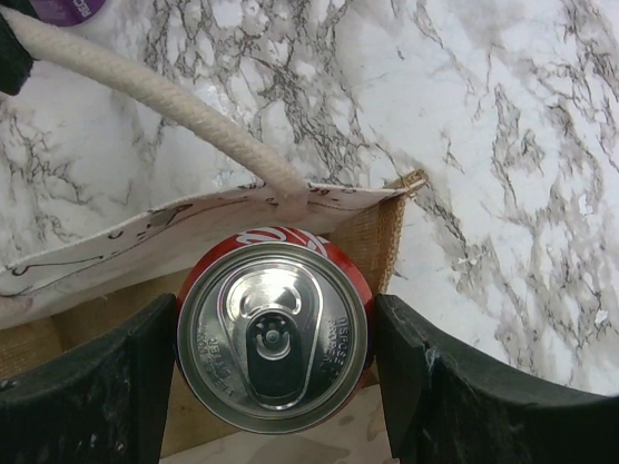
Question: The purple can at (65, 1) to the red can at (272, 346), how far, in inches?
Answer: Close to 10.7 inches.

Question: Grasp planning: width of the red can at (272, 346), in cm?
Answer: Just about 5.4 centimeters.

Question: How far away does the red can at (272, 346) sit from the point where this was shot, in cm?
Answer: It's about 12.3 centimeters away.

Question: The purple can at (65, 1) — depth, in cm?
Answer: 27.0 centimeters, roughly.

